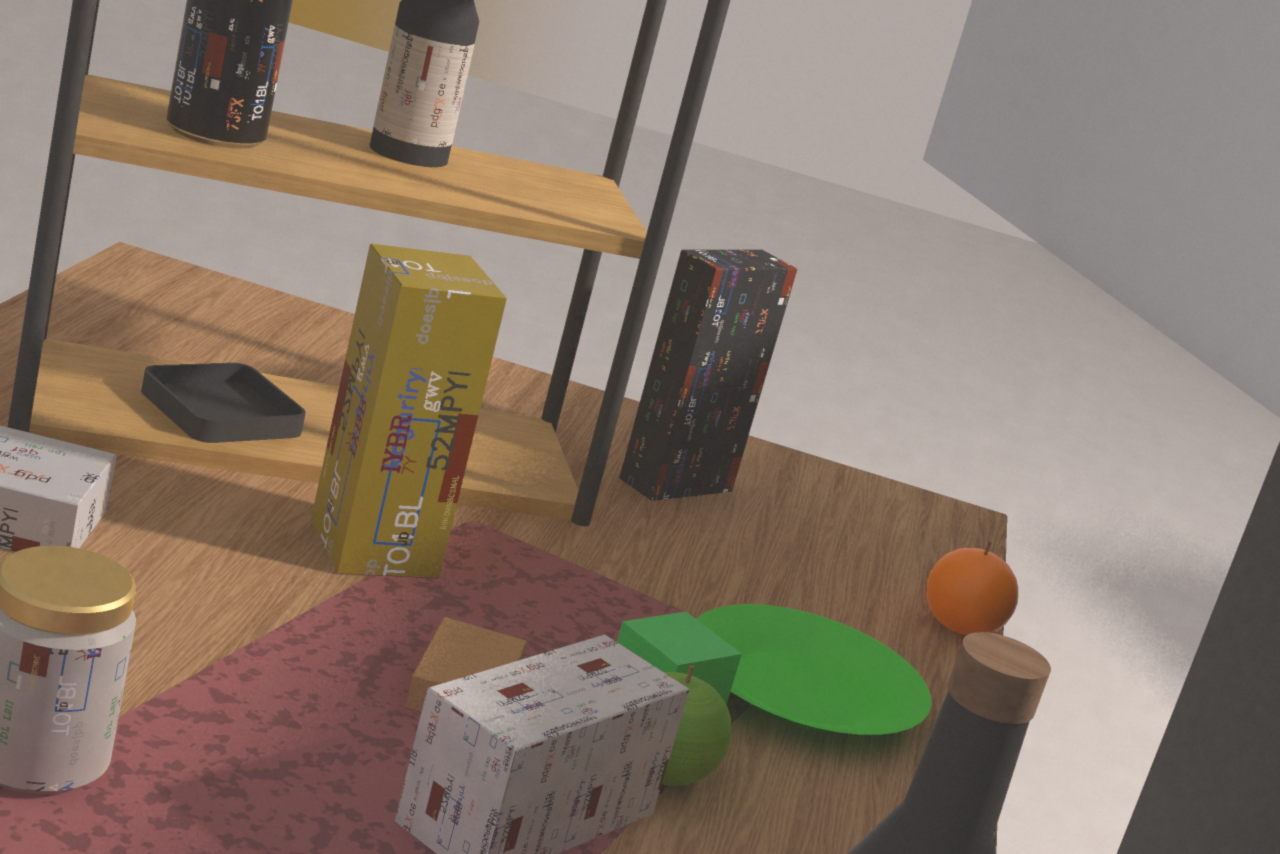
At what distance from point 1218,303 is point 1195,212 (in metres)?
0.260

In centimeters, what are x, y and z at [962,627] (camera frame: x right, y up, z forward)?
(22.5, -14.0, 140.1)

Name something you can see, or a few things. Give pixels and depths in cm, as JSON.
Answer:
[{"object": "box", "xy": [406, 411], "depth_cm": 123.3}]

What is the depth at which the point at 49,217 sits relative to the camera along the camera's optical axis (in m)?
1.267

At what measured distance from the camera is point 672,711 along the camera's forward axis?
3.482 ft

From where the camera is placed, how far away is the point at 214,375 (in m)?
1.460

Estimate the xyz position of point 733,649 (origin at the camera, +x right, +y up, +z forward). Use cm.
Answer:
(5.5, -13.1, 118.7)

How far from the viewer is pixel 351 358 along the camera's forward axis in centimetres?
127.2

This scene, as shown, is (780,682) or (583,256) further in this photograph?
(583,256)

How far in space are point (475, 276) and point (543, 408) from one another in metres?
0.330

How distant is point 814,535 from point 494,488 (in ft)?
0.851

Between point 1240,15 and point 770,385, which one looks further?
point 1240,15

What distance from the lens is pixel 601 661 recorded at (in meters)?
1.068

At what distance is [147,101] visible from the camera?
1370 mm

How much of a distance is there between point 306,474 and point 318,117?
3544 mm

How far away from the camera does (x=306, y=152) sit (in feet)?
4.437

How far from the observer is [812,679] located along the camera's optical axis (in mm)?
1286
